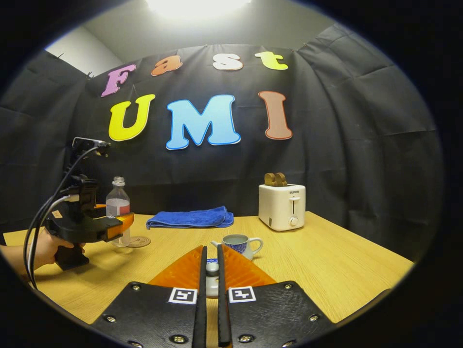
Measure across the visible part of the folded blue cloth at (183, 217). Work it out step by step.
Real size ≈ 34.0 cm
Edge pixels: (150, 218), (233, 216)
Apparent size = sqrt((233 - 150)^2 + (218 - 216)^2) = 83 px
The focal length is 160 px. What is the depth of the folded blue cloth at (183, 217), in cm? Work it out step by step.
Depth = focal length * real size / apparent size = 160 * 34.0 / 83 = 65.5 cm
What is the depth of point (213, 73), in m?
0.726
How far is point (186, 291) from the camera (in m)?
0.065
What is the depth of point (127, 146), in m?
0.719
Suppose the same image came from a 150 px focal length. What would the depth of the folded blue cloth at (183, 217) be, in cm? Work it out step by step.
Depth = focal length * real size / apparent size = 150 * 34.0 / 83 = 61.4 cm
